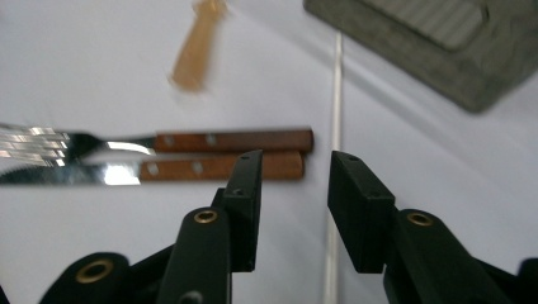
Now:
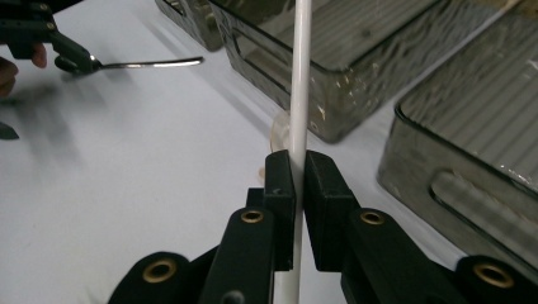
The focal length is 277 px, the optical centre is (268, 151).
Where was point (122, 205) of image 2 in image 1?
[54, 53]
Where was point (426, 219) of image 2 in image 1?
[344, 30]
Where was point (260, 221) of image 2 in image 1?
on the gripper
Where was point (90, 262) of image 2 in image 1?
[27, 101]
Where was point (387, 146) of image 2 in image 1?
out of view
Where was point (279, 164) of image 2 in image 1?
on the gripper
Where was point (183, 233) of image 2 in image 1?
[121, 67]
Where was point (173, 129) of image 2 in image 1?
out of view
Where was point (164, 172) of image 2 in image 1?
[96, 21]
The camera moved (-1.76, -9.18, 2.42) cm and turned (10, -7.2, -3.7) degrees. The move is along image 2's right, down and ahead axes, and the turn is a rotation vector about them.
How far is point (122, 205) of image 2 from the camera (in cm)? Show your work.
Match in image 1: (54, 53)
Lens distortion: small
Corrected for the turn = (54, 53) rotated by (-10, 7.2, 3.7) degrees = (117, 99)
Shift in y = 99 - 205 = -106 px
Pixels from centre = 99 - 151 = -52 px
Depth = (focal length * move down - pixels from centre * move ahead) / shift = (277 * (-9.18) - (-52) * 2.42) / (-106) = (-2542.86 - (-125.84)) / (-106) = -2417.02 / (-106) = 22.8 cm
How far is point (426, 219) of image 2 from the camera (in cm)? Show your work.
Match in image 1: (344, 30)
Lens distortion: small
Corrected for the turn = (344, 30) rotated by (-10, 7.2, 3.7) degrees = (384, 86)
Shift in y = 86 - 219 = -133 px
Pixels from centre = 86 - 151 = -65 px
Depth = (focal length * move down - pixels from centre * move ahead) / shift = (277 * (-9.18) - (-65) * 2.42) / (-133) = (-2542.86 - (-157.3)) / (-133) = -2385.56 / (-133) = 17.9 cm
